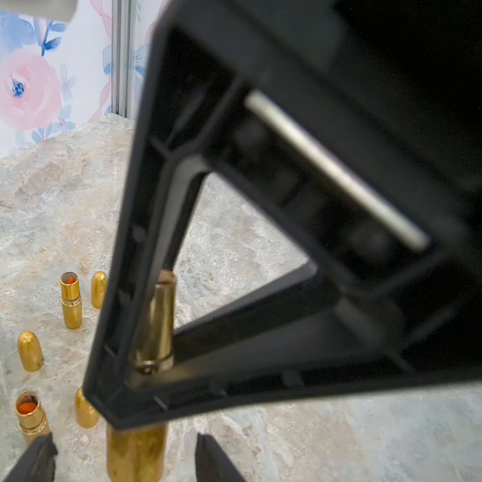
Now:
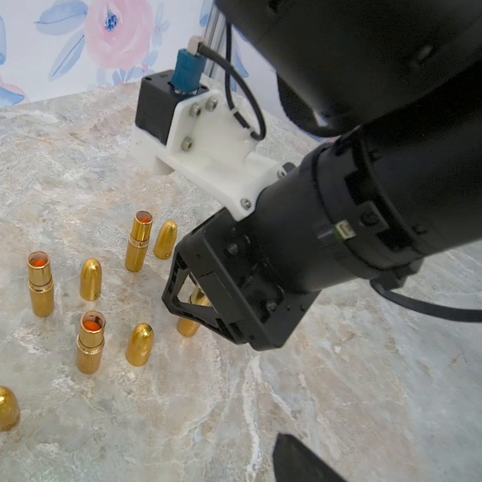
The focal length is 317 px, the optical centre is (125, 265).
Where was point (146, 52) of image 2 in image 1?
[60, 107]
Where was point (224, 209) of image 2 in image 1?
moved
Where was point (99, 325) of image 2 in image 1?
[36, 403]
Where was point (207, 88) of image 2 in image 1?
moved
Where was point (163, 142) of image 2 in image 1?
moved
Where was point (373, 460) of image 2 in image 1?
[323, 456]
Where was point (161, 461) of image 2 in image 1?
out of view
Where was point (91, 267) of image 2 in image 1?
[26, 341]
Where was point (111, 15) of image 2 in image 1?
[16, 83]
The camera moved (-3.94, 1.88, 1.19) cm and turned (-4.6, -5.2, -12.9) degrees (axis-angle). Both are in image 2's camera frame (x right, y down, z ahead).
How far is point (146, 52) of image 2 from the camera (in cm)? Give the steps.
Match in image 1: (60, 107)
Lens distortion: small, but non-square pixels can throw off triangulation
Depth ≈ 59.1 cm
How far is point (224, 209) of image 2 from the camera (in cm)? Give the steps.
Match in image 1: it moved, so can't triangulate
Depth ≈ 16.5 cm
